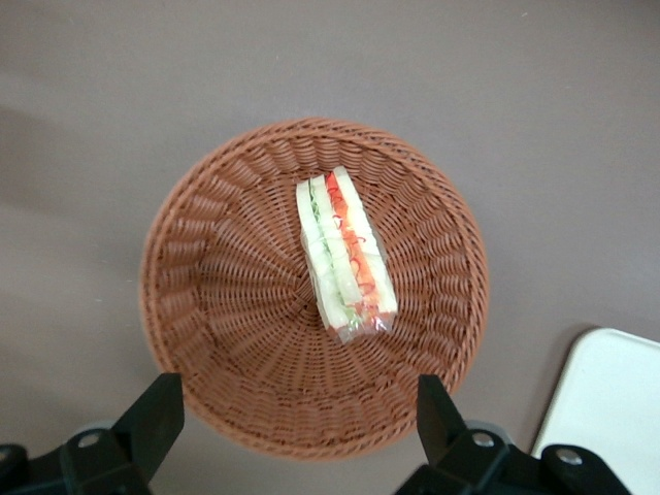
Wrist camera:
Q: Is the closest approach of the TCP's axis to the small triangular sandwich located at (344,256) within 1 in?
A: No.
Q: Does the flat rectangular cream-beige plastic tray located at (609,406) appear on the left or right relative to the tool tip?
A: right
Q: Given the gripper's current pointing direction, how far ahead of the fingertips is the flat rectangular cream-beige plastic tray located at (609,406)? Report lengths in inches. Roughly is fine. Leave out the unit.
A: 9
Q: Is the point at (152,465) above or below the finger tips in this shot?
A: Below.
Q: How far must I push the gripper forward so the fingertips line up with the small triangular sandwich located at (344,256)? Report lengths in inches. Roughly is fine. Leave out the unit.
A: 5
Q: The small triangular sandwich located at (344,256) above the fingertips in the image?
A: Yes.
